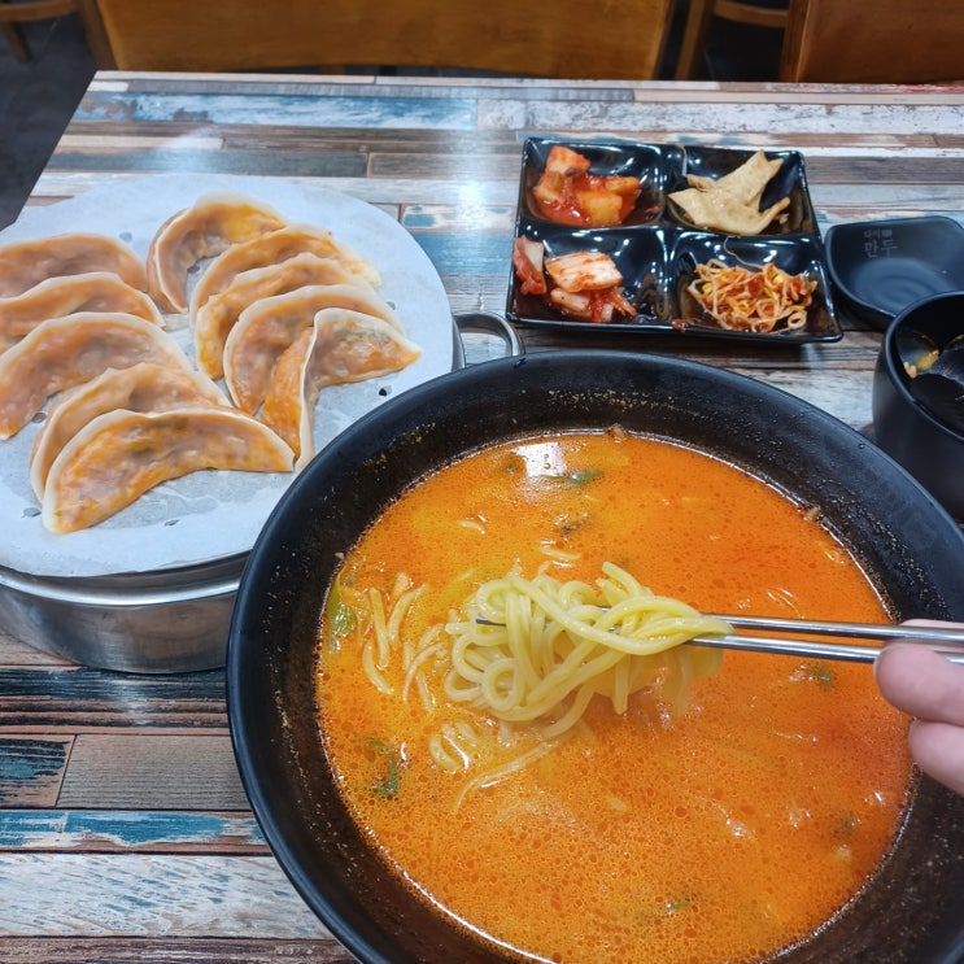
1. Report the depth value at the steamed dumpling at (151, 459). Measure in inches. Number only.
20.2
